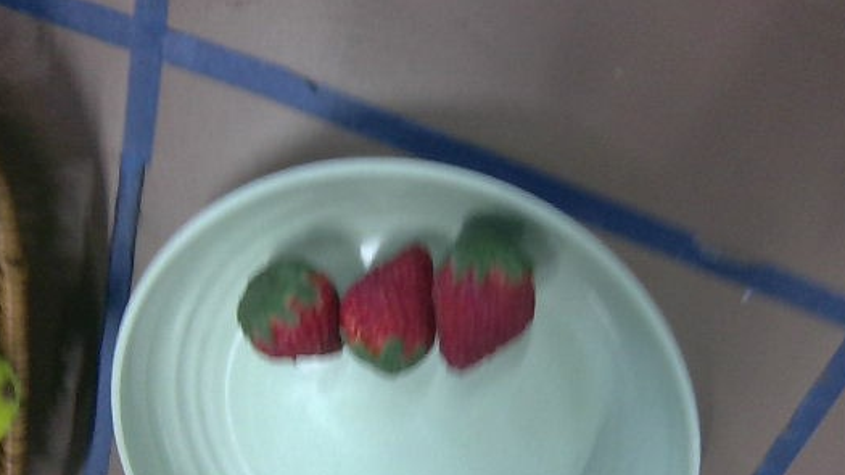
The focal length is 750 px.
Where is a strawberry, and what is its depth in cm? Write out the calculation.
Pixel: (387, 319)
Edges: (385, 262), (388, 370)
Size in the image = √((388 - 385)² + (370 - 262)²) = 108 px
Real size ≈ 3.2 cm
Depth = focal length × real size / size in the image = 750 × 3.2 / 108 = 22.2 cm
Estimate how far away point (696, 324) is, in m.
0.24
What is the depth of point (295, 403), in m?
0.26
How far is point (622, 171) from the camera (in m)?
0.22
